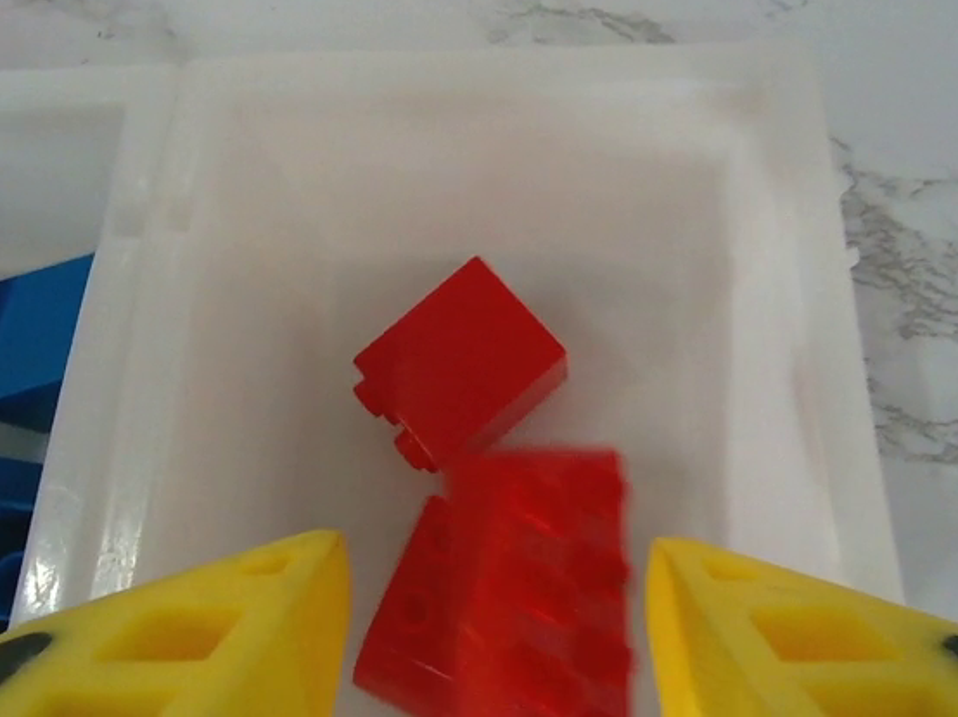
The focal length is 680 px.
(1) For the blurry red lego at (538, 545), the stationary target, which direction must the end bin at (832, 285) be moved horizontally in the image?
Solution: left
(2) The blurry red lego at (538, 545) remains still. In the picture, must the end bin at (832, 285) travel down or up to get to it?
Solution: down
